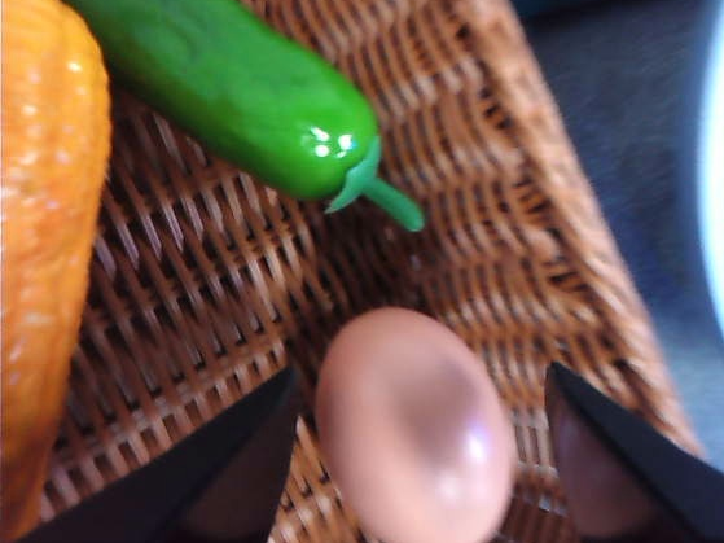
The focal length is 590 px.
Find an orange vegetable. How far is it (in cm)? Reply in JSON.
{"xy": [56, 97], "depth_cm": 10.1}
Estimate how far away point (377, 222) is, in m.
0.167
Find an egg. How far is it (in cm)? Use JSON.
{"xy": [412, 424], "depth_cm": 13.0}
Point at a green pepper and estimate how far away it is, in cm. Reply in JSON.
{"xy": [266, 104], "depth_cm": 12.6}
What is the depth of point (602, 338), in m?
0.147
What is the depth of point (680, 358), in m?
0.240
